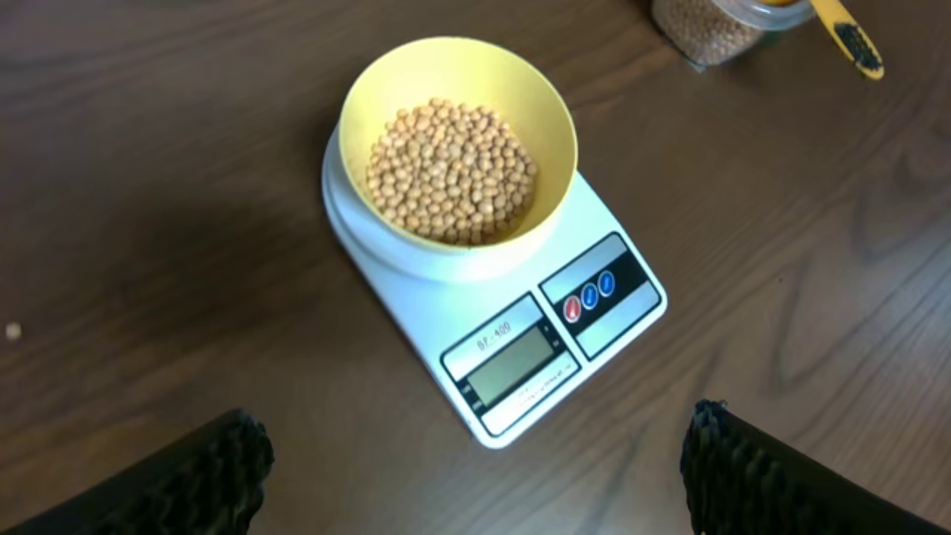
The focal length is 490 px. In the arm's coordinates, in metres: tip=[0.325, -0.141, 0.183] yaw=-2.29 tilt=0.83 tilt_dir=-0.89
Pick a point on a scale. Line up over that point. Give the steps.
Scale: at (612, 315)
Going straight down, the gripper lands at: (413, 444)
Error right in the picture ≈ 0.116 m
Error up in the picture ≈ 0.075 m
Picture right, in the arm's axes = (cos(yaw), sin(yaw)) = (cos(-2.29), sin(-2.29)) = (-0.659, -0.752)
Picture up, in the arm's axes = (-sin(yaw), cos(yaw)) = (0.752, -0.659)
Move = error right * picture right + error up * picture up = 0.116 * (-0.659, -0.752) + 0.075 * (0.752, -0.659) = (-0.020, -0.137) m
Goal = tip + move = (0.325, -0.141) + (-0.020, -0.137) = (0.305, -0.278) m
Length of the move = sqrt((-0.020)^2 + (-0.137)^2) = 0.138 m
Already lined up (within 0.02 m)? 0.138 >= 0.02, so no
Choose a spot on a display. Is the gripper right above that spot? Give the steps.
Display: at (505, 364)
Going straight down, the gripper lands at: (413, 444)
Error right in the picture ≈ 0.049 m
Error up in the picture ≈ 0.043 m
Picture right, in the arm's axes = (cos(yaw), sin(yaw)) = (cos(-2.29), sin(-2.29)) = (-0.659, -0.752)
Picture up, in the arm's axes = (-sin(yaw), cos(yaw)) = (0.752, -0.659)
Move = error right * picture right + error up * picture up = 0.049 * (-0.659, -0.752) + 0.043 * (0.752, -0.659) = (0.000, -0.065) m
Goal = tip + move = (0.325, -0.141) + (0.000, -0.065) = (0.325, -0.206) m
Length of the move = sqrt(0.000^2 + (-0.065)^2) = 0.065 m
Lined up (within 0.02 m)? 0.065 >= 0.02, so no
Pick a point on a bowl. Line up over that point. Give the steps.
Bowl: at (553, 137)
Going straight down, the gripper lands at: (413, 444)
Error right in the picture ≈ 0.063 m
Error up in the picture ≈ 0.157 m
Picture right, in the arm's axes = (cos(yaw), sin(yaw)) = (cos(-2.29), sin(-2.29)) = (-0.659, -0.752)
Picture up, in the arm's axes = (-sin(yaw), cos(yaw)) = (0.752, -0.659)
Move = error right * picture right + error up * picture up = 0.063 * (-0.659, -0.752) + 0.157 * (0.752, -0.659) = (0.077, -0.151) m
Goal = tip + move = (0.325, -0.141) + (0.077, -0.151) = (0.402, -0.292) m
Length of the move = sqrt(0.077^2 + (-0.151)^2) = 0.169 m
Already lined up (within 0.02 m)? 0.169 >= 0.02, so no
